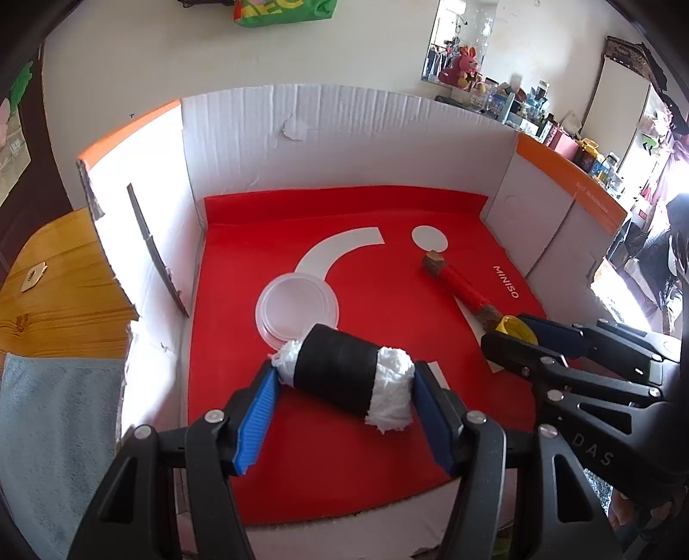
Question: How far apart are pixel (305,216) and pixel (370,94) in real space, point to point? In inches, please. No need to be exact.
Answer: 4

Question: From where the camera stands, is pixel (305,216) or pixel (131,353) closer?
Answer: pixel (131,353)

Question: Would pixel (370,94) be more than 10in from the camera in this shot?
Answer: no

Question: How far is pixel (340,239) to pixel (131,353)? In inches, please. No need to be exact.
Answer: 6

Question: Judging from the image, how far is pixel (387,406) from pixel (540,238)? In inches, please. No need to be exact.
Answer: 8

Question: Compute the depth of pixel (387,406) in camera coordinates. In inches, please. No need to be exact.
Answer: 4

